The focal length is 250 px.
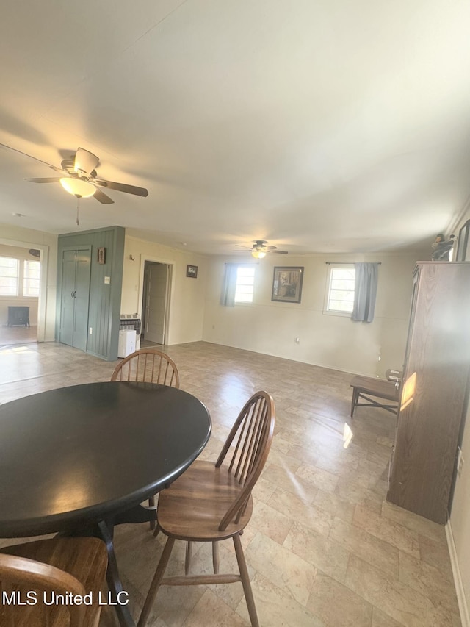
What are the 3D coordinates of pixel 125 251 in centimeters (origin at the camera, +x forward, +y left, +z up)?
(499, 214, 121)

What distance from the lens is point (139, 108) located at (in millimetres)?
1468

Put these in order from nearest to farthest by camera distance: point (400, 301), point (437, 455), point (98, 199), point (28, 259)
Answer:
point (437, 455)
point (98, 199)
point (400, 301)
point (28, 259)

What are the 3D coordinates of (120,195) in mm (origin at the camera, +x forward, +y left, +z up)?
(2867, 1299, 1328)

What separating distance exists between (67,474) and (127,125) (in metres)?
1.91

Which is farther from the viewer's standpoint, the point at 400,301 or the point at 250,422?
the point at 400,301

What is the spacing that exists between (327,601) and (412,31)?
7.92ft

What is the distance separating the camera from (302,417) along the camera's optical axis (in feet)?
9.84

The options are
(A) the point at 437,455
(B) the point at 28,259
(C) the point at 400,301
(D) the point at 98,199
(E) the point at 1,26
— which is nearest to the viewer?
(E) the point at 1,26

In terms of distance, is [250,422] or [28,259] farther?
[28,259]

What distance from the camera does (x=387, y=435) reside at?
2.76 meters

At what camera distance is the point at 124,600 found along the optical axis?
1.02m

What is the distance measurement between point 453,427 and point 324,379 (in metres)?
2.96

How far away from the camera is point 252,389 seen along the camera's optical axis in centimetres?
376

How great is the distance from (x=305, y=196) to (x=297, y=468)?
2.49 meters

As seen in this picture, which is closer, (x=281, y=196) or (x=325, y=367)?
(x=281, y=196)

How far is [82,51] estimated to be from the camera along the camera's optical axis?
1.14 metres

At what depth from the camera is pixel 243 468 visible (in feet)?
3.98

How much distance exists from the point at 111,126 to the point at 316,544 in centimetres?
284

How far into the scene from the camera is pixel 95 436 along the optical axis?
1094 mm

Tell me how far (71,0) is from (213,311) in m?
6.22

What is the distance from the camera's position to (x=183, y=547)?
140 cm

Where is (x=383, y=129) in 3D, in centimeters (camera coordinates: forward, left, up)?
(149, -88, 108)
